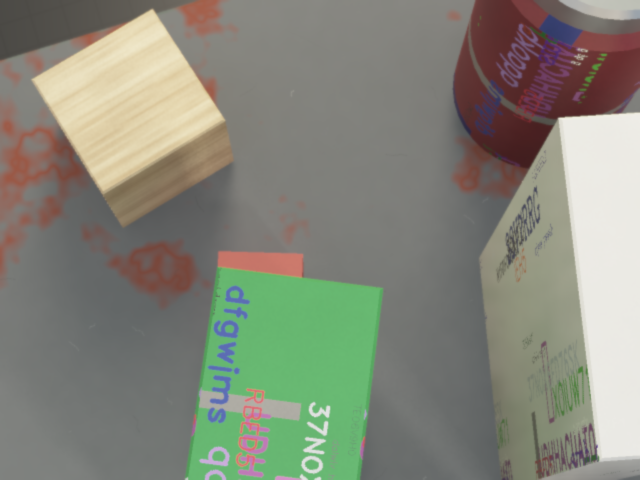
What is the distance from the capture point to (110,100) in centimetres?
46.7

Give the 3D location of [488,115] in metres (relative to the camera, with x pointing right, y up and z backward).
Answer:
(0.062, 0.046, -0.477)

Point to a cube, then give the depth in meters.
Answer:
(137, 117), 0.465 meters

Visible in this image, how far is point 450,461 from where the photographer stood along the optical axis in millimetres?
488

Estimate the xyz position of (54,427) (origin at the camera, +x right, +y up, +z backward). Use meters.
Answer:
(-0.101, -0.071, -0.490)

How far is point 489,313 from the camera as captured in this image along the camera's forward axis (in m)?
0.487

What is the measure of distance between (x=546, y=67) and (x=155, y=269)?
0.585ft

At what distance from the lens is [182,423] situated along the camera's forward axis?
49.1cm

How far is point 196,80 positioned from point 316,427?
7.47 inches

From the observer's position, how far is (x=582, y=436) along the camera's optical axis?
33.6 cm

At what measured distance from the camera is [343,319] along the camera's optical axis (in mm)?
322

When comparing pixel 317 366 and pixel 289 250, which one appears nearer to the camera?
pixel 317 366

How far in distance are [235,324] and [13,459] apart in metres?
0.201

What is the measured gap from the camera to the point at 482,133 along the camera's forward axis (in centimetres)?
49.7

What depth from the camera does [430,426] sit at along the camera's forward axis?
49.1 centimetres

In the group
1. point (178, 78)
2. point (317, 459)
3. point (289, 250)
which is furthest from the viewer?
point (289, 250)

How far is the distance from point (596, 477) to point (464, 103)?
6.00 inches

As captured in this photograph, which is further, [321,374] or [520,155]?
[520,155]
